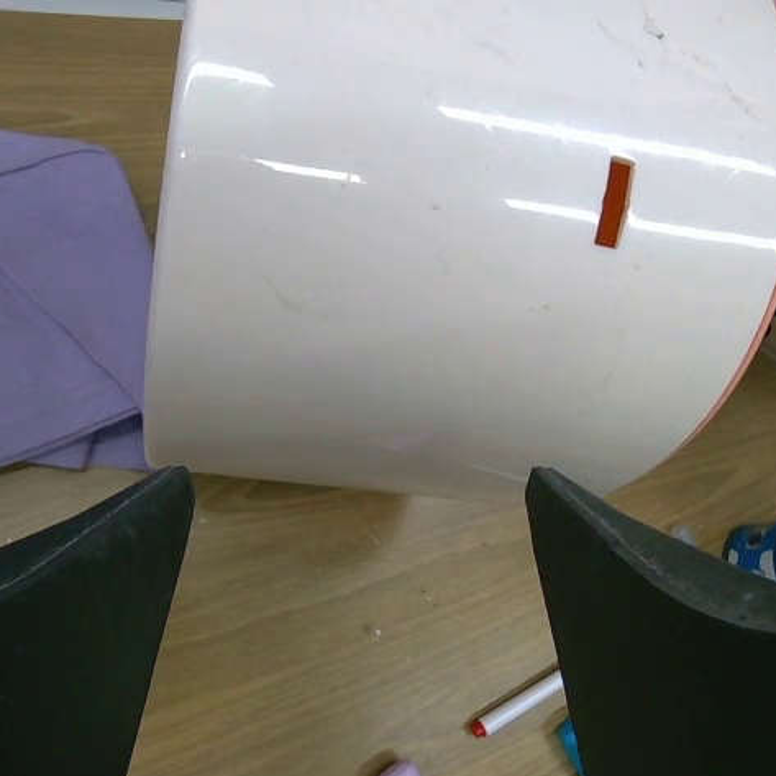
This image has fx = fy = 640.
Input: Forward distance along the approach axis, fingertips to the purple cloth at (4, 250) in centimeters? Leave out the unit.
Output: 16.8
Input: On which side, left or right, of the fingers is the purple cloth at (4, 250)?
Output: left
